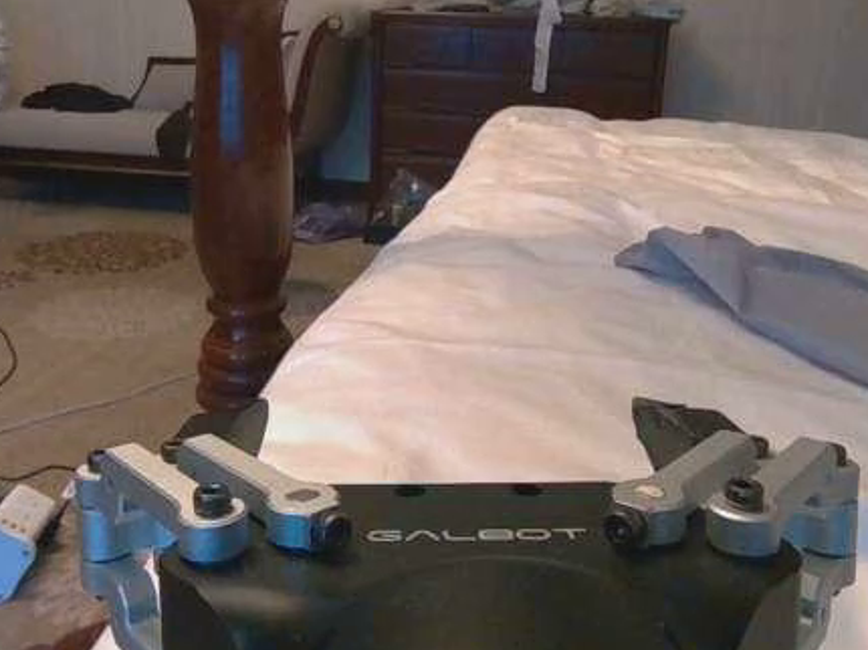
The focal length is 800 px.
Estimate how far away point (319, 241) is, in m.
3.09
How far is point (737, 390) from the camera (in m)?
0.38
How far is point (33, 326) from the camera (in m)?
2.12
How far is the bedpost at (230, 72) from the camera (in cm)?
71.5
